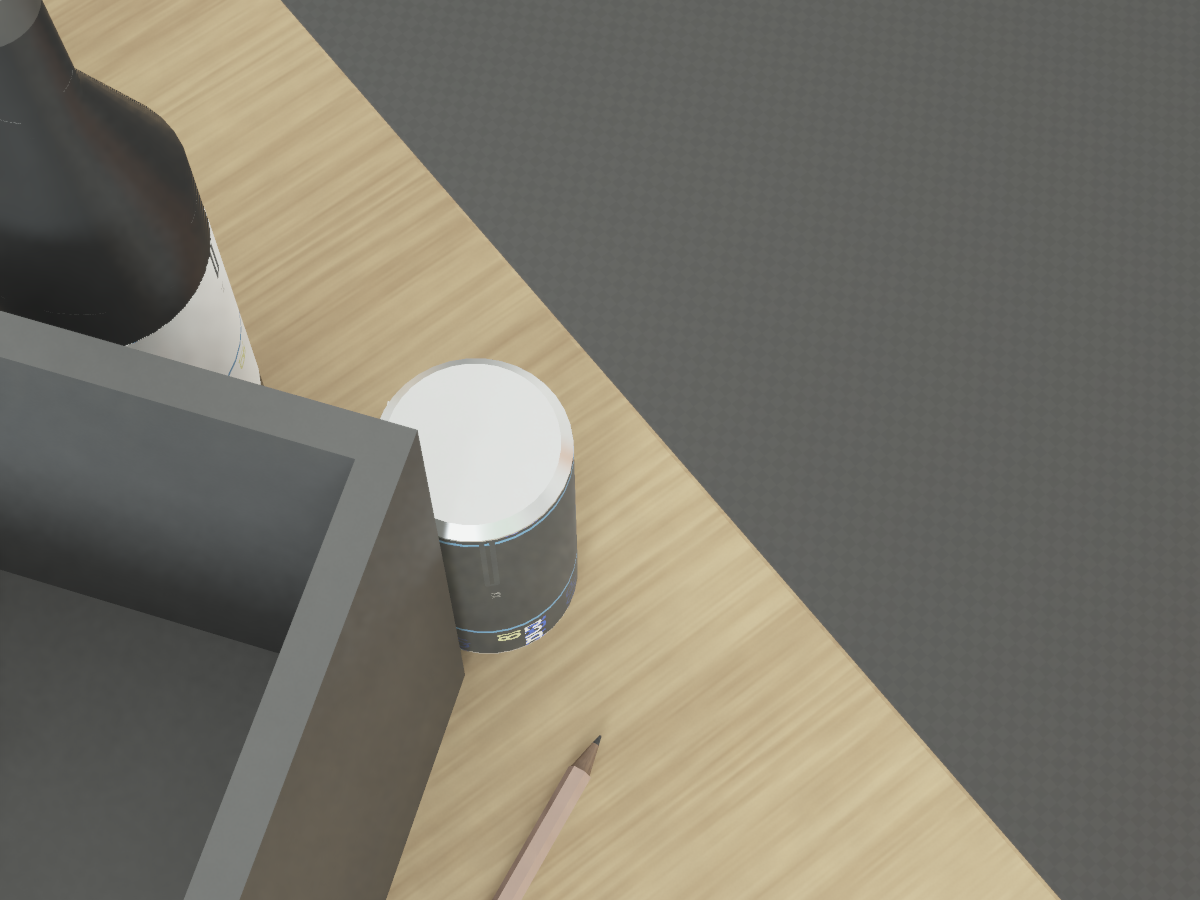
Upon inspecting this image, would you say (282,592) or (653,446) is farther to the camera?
(653,446)

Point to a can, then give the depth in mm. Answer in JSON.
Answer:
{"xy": [497, 496], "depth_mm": 693}

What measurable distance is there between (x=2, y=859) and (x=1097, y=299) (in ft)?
4.403

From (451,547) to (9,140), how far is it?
0.627 ft

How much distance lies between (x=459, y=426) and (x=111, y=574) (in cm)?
15.5

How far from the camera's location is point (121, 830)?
0.770 meters

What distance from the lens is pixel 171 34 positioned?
0.912 meters

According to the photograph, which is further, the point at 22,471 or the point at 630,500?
the point at 630,500

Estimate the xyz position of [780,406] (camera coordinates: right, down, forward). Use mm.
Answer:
(157, -38, 1860)

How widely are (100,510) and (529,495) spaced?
0.467ft

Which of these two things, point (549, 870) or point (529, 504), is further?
point (549, 870)

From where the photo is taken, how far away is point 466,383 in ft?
2.328

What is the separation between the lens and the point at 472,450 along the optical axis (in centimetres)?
70.0

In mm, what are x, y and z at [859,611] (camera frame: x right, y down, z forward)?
(216, 135, 1784)

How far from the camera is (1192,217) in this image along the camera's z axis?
1936 millimetres

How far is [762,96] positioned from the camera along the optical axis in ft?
6.527

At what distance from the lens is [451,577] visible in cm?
72.4

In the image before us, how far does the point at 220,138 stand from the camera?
35.08 inches
